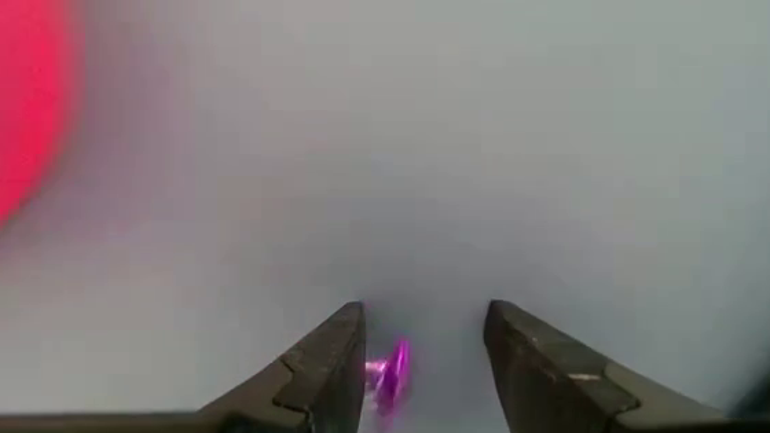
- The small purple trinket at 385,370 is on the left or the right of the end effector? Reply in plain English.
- Relative to the gripper, the small purple trinket at 385,370 is on the left.
